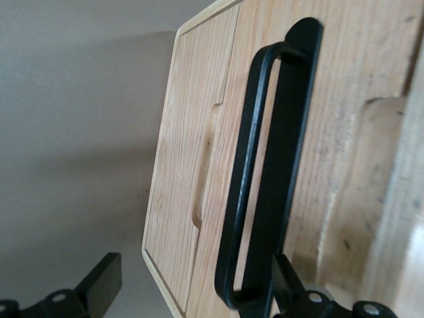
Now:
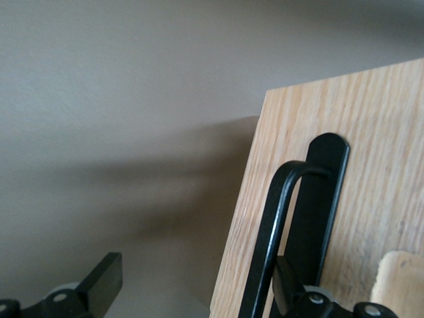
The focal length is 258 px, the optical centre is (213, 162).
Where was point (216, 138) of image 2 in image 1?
[124, 58]
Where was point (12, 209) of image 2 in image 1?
out of view
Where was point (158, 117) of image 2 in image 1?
[36, 27]
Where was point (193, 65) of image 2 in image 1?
out of view
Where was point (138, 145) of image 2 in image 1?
[13, 62]
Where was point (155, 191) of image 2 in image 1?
[49, 121]
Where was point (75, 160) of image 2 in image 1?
out of view
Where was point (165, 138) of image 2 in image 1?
[53, 55]
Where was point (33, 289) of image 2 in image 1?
out of view
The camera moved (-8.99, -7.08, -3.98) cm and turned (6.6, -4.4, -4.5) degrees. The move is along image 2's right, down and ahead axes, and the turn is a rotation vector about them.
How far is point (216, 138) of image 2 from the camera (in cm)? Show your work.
Match in image 1: (124, 58)
Lens distortion: small
Without the rotation = (124, 58) rotated by (-6.6, 4.4, 4.5) degrees = (155, 88)
Shift in x = 155 − 216 = -61 px
Pixels from centre = 155 − 213 = -58 px
Depth = (focal length × move right − pixels from centre × move ahead) / shift = (258 × (-8.99) − (-58) × (-3.98)) / (-61) = (-2319.42 − 230.84) / (-61) = -2550.26 / (-61) = 41.8 cm
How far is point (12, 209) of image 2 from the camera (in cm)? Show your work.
Match in image 1: out of view, so can't triangulate
Depth ≈ 30.0 cm
